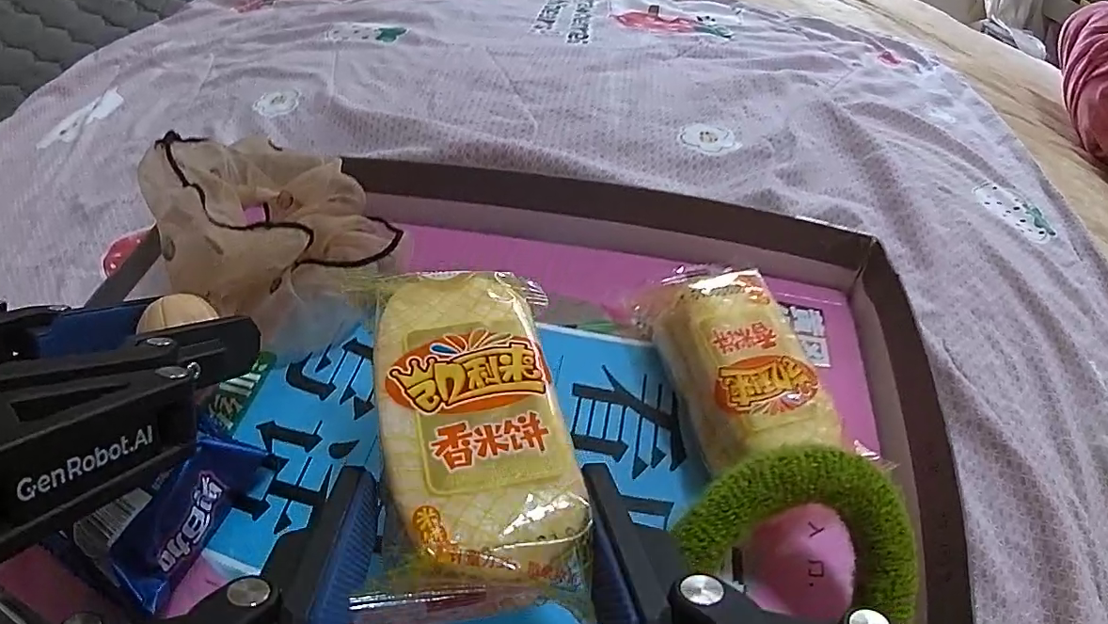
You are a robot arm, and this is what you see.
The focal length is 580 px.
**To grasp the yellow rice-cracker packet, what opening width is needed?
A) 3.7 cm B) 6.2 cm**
A

